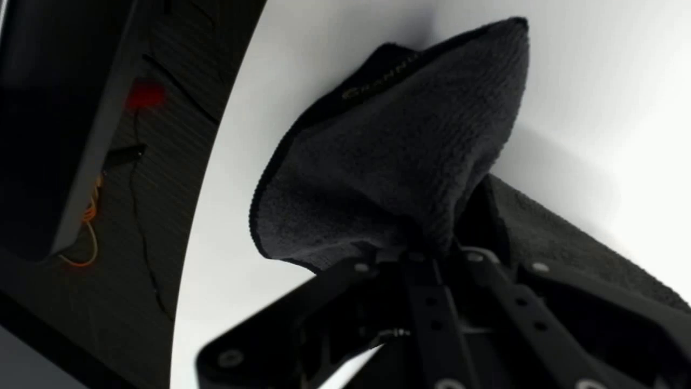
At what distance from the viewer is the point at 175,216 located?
50.00 inches

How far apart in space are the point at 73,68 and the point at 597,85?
0.274m

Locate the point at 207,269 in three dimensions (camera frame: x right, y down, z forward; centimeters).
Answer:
(-11.4, 5.9, 32.0)

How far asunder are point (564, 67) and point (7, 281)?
200.6 centimetres

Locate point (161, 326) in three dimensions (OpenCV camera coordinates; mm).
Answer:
(-674, 471, 1429)

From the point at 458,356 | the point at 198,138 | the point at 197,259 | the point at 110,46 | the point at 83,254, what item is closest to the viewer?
the point at 458,356

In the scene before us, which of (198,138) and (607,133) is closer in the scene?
(607,133)

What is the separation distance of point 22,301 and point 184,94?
1.174 metres

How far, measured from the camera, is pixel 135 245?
1.343 meters

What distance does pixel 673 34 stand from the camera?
0.206m

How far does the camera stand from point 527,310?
9.4 centimetres

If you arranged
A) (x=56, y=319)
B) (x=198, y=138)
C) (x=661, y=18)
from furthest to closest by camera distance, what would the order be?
(x=56, y=319), (x=198, y=138), (x=661, y=18)

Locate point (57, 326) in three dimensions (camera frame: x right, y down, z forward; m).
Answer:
(-1.146, 0.513, 1.563)

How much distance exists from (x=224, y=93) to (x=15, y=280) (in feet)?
4.006

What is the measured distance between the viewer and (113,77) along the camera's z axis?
7.48 inches

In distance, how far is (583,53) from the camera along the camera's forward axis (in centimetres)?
21.8

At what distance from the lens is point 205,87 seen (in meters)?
1.081

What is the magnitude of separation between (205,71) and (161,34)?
0.154 meters

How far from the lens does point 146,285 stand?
4.554 feet

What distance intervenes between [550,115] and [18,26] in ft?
0.923

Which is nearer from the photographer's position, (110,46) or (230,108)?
(110,46)

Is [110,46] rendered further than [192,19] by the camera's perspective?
No

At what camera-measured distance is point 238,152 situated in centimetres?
28.4
